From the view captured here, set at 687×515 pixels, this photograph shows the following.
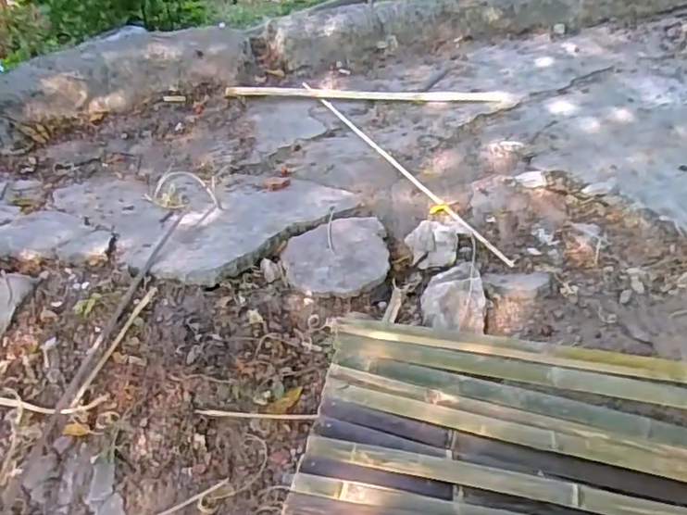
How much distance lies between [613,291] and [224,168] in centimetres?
89.2

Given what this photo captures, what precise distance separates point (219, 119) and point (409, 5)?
0.851 m

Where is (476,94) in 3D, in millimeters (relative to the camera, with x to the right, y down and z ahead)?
(386, -475, 1664)

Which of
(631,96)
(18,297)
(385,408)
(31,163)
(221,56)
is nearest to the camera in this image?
(385,408)

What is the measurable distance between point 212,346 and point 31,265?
0.391 meters

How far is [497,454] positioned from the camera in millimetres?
754

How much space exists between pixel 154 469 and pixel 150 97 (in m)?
1.222

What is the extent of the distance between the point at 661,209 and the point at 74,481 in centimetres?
116.8

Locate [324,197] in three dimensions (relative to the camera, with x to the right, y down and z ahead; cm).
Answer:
(-4.2, -13.3, 128.0)

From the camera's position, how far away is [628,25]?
196.0 cm

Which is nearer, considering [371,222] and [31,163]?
[371,222]

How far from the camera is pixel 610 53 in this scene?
1.823 m

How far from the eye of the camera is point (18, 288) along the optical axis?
986mm

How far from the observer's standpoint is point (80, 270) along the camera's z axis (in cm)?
102.2

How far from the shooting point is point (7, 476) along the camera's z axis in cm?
78.5

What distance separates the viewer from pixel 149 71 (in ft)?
5.648

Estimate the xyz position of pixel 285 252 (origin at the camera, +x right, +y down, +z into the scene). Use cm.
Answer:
(-11.2, -1.0, 110.9)

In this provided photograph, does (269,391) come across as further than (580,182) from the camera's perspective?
No

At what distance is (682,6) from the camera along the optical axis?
202.7 cm

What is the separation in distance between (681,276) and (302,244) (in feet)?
2.302

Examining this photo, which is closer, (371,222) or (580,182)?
(371,222)

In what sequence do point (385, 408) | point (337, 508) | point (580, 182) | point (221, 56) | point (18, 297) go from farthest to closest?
point (221, 56) → point (580, 182) → point (18, 297) → point (385, 408) → point (337, 508)

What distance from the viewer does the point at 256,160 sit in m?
1.425
